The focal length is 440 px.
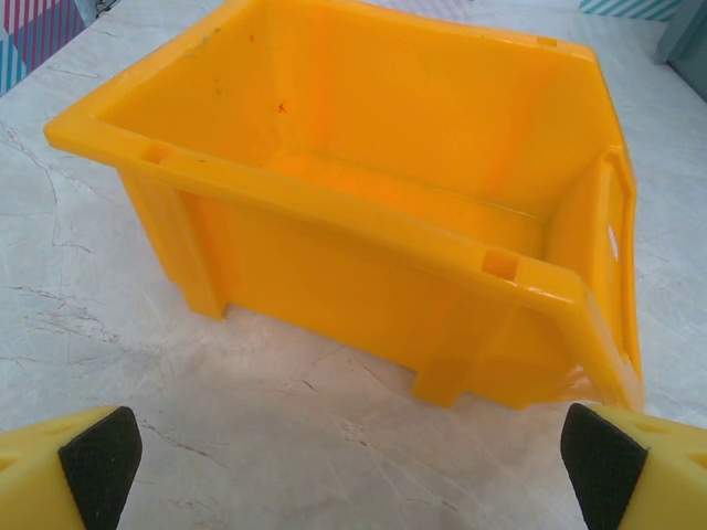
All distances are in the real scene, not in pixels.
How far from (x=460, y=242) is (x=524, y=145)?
0.369 feet

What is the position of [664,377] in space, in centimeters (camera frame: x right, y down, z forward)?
(12.0, 4.2, 16.3)

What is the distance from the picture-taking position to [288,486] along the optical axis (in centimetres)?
13.5

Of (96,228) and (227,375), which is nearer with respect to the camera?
(227,375)

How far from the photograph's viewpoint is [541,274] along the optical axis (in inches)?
3.64

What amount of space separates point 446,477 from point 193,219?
113 millimetres

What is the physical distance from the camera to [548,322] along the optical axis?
104mm

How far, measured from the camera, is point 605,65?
312 mm

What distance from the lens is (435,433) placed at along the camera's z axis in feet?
0.481

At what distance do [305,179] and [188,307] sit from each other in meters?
0.087

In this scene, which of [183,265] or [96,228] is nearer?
[183,265]

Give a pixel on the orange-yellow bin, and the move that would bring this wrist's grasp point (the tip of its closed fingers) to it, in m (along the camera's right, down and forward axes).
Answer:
[365,188], offset (0.008, -0.074, 0.124)

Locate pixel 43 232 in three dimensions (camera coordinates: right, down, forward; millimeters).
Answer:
(-138, -15, 195)

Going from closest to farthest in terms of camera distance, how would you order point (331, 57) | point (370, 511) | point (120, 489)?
1. point (120, 489)
2. point (370, 511)
3. point (331, 57)

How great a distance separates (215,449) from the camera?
141 millimetres

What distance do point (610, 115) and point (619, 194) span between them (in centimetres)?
3.1

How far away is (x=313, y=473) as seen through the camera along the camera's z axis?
137mm

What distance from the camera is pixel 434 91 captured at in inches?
7.17
